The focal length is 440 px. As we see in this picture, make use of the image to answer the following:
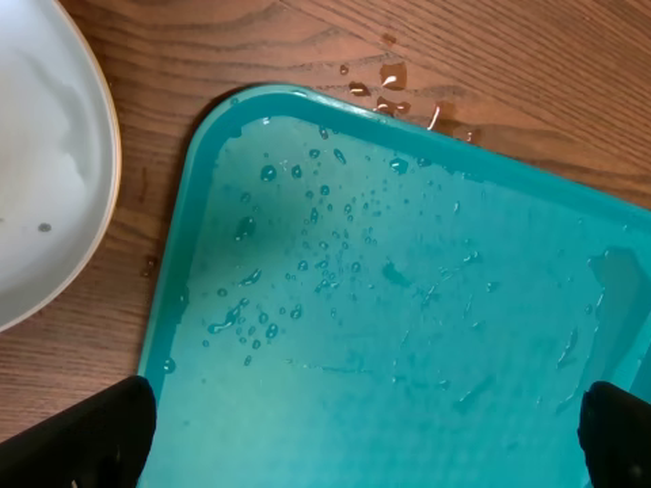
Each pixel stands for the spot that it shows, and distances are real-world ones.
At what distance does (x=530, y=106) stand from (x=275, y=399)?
0.25 m

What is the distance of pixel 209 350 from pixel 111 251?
0.07 m

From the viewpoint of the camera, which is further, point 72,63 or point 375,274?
point 375,274

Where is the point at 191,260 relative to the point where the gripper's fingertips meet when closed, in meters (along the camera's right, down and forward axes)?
(-0.079, -0.025, 0.148)

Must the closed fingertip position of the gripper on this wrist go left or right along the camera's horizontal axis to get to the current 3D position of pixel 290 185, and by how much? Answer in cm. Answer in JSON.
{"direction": "left", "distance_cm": 2.7}

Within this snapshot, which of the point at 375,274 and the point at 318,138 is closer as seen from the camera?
the point at 318,138

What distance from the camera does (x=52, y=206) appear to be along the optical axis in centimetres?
21.3

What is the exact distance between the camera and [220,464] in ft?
0.92

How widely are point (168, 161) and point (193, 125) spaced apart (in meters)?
0.02

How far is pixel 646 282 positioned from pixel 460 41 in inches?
10.05

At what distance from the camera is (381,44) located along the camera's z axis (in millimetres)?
239

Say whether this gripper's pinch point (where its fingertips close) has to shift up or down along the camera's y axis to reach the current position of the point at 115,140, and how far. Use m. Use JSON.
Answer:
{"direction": "up", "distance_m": 0.080}

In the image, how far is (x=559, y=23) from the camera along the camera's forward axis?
26.1 cm

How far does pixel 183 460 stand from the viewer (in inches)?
10.77

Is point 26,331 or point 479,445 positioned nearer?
point 26,331

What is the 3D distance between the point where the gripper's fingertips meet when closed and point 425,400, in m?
0.24

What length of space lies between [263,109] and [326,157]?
0.138 ft

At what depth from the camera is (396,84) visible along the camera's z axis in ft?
0.81

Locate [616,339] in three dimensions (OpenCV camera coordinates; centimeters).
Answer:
(24.4, 8.0, 34.5)

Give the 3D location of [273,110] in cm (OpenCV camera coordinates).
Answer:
(-2.6, -6.9, 23.0)

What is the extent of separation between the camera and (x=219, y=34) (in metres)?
0.22

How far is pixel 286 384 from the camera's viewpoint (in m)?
0.28

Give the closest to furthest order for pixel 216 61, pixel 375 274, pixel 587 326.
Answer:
1. pixel 216 61
2. pixel 375 274
3. pixel 587 326

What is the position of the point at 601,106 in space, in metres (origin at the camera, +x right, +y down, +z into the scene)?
(0.190, -0.095, 0.285)

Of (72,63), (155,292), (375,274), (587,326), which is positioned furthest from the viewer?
(587,326)

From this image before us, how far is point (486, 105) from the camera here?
264 mm

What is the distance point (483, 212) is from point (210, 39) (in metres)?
0.19
